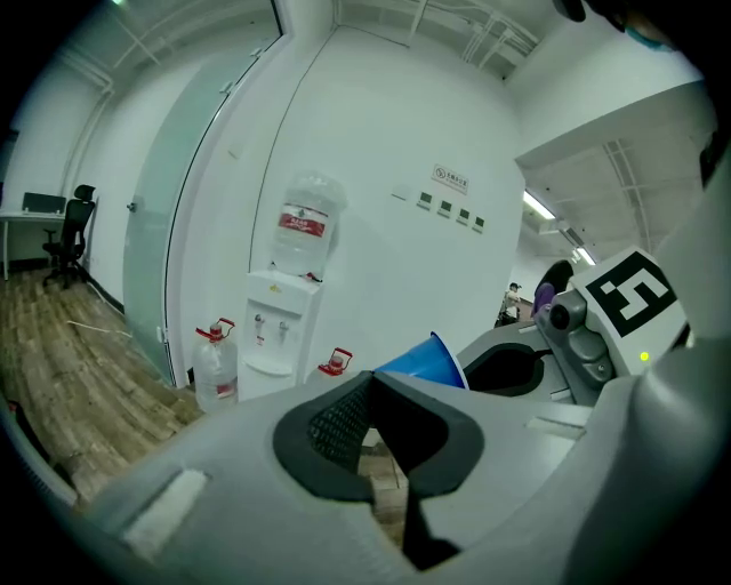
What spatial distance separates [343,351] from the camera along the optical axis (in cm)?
88.8

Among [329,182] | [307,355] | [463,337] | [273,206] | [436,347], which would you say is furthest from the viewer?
[463,337]

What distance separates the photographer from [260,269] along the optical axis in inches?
33.18

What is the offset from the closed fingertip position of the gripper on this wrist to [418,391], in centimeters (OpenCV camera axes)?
(1.9, 0.1, -2.7)

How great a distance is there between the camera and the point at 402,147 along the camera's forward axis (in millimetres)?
820

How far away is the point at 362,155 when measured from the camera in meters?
0.81

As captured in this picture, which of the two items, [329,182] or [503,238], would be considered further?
[503,238]

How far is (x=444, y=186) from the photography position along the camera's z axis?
88.4 cm

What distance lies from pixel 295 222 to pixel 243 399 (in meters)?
0.90

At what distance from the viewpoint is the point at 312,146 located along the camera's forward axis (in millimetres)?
765

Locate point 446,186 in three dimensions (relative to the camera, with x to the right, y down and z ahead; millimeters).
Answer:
(467, -620, 885)

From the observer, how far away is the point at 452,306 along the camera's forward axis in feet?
3.31

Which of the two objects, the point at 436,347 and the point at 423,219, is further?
the point at 423,219

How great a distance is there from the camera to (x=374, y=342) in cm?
98.3

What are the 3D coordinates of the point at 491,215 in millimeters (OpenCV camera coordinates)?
(823, -501, 947)

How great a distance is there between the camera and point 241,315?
24.60 inches

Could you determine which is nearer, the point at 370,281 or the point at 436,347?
the point at 436,347

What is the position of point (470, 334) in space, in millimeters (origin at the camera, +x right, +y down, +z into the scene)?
(700, 299, 1060)

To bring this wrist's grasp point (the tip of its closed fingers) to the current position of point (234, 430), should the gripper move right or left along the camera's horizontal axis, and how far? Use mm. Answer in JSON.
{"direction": "left", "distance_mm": 53}

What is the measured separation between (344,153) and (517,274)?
3.93 meters

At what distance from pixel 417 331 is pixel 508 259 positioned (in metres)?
0.84

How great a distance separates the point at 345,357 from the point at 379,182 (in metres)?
0.96

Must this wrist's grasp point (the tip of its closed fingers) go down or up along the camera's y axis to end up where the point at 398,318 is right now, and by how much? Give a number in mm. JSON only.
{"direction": "down", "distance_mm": 106}

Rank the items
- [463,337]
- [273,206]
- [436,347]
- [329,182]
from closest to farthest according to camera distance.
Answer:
[436,347] → [329,182] → [273,206] → [463,337]

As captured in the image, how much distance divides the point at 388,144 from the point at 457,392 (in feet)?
3.80

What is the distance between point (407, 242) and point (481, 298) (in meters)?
0.64

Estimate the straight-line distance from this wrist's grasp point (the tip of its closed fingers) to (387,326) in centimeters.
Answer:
88.8
